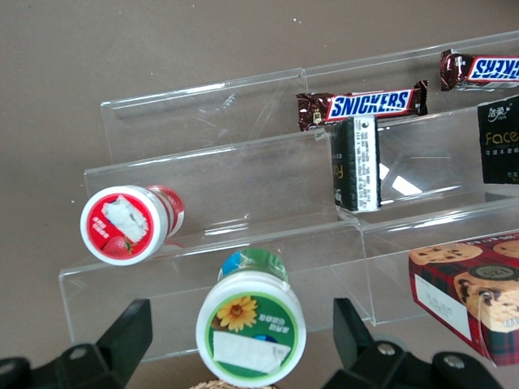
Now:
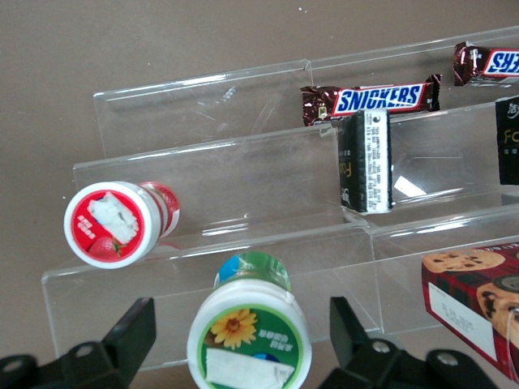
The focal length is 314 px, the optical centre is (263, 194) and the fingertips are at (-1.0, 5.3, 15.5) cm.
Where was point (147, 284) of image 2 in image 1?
[156, 280]
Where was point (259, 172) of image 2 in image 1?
[257, 175]
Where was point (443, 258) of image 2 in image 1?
[427, 251]
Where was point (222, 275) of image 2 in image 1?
[225, 270]
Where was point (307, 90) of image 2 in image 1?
[302, 97]
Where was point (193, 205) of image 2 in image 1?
[196, 207]
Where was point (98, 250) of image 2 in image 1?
[111, 249]
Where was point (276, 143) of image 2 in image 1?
[273, 148]
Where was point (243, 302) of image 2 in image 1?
[244, 290]
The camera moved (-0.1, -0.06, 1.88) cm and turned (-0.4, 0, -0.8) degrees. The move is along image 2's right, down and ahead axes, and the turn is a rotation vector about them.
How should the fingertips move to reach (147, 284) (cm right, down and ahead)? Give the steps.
In image 1: (156, 280)
Lens distortion: small
With the camera's turn undone = (156, 280) rotated by (0.4, 0, 0.8) degrees = (155, 276)
Parallax in x = 155 - 147 = 8 px, too small to triangulate
Depth: about 22.1 cm
Right of the camera = (x - centre x) * depth / focal length = (147 - 263) * 22.1 / 314 = -8.2 cm
Down from the camera = (y - centre y) * depth / focal length = (284 - 194) * 22.1 / 314 = 6.3 cm
From the fingertips = (right, down, depth) - fingertips = (-8.2, 6.3, 22.1) - (-1.0, 5.3, 15.5) = (-7.2, 1.0, 6.6) cm
Between the fingers? no
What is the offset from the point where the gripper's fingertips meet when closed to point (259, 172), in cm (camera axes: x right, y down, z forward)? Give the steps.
In image 1: (257, 175)
Lens distortion: small
With the camera's turn undone = (257, 175) rotated by (0.4, 0, 0.8) degrees = (257, 173)
Parallax in x = 257 - 259 = -2 px, too small to triangulate
Depth: about 32.6 cm
Right of the camera = (x - centre x) * depth / focal length = (259 - 263) * 32.6 / 314 = -0.4 cm
Down from the camera = (y - centre y) * depth / focal length = (172 - 194) * 32.6 / 314 = -2.3 cm
From the fingertips = (right, down, depth) - fingertips = (-0.4, -2.3, 32.6) - (-1.0, 5.3, 15.5) = (0.6, -7.6, 17.1) cm
Between the fingers? no
